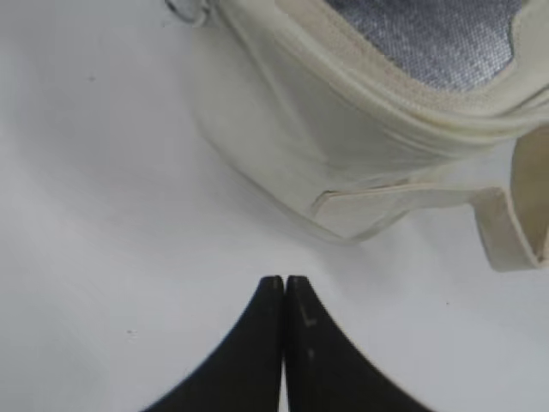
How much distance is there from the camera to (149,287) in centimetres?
20.1

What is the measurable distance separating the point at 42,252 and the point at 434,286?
7.64 inches

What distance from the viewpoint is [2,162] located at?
219 mm

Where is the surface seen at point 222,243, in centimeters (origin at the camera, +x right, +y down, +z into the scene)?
(-2.6, 2.6, 21.4)

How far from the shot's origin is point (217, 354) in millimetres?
79

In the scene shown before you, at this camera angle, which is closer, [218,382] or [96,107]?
[218,382]

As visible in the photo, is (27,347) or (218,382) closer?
(218,382)

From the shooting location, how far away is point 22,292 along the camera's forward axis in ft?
0.632

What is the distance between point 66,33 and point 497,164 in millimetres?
274

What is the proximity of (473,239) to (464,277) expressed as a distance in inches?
0.91

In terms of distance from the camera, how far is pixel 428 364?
7.93 inches

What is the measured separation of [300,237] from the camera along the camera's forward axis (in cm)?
22.1

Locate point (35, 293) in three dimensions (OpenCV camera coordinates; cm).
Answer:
(-10.8, 4.6, 19.3)

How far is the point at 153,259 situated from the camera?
0.679 feet

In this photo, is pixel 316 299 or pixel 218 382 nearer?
pixel 218 382

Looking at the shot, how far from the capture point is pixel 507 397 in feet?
0.658

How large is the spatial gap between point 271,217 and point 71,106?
0.423ft

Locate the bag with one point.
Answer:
(283, 145)
